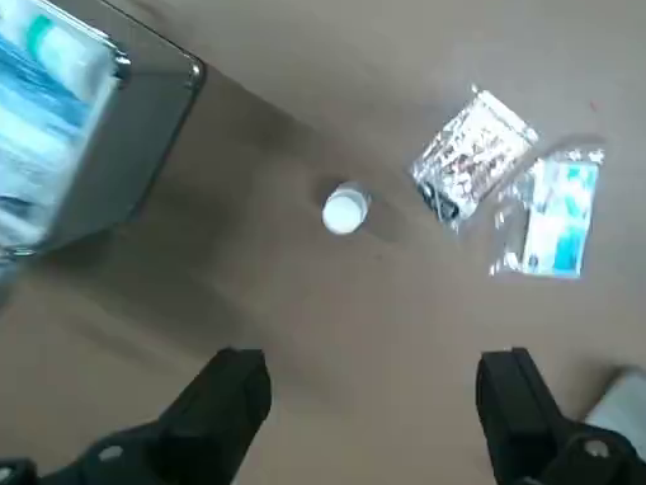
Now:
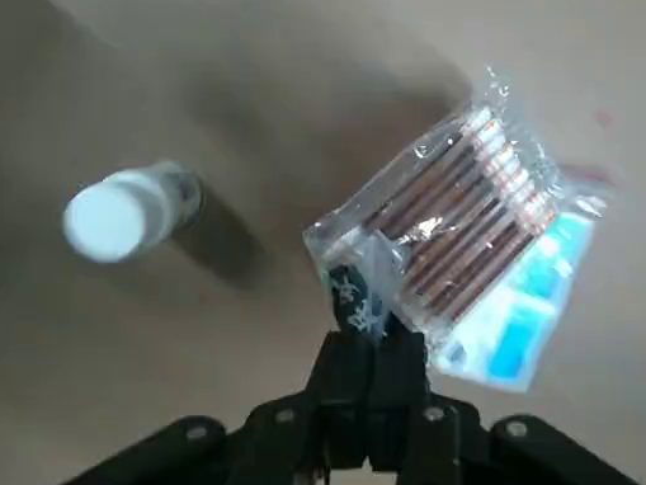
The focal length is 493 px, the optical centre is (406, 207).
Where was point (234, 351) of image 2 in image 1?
[400, 273]
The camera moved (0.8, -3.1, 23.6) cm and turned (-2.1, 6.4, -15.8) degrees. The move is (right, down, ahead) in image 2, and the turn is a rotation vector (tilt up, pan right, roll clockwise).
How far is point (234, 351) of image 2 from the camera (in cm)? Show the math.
Match in image 1: (400, 273)
Lens distortion: small
Corrected for the turn = (400, 273) rotated by (2.1, -6.4, 15.8) degrees = (330, 244)
Disparity in y = 244 - 351 = -107 px
Pixels from centre = 244 - 207 = 37 px
Depth = (focal length * move down - pixels from centre * move ahead) / disparity = (493 * (-3.1) - 37 * 23.6) / (-107) = (-1528.3 - 873.2) / (-107) = -2401.5 / (-107) = 22.4 cm
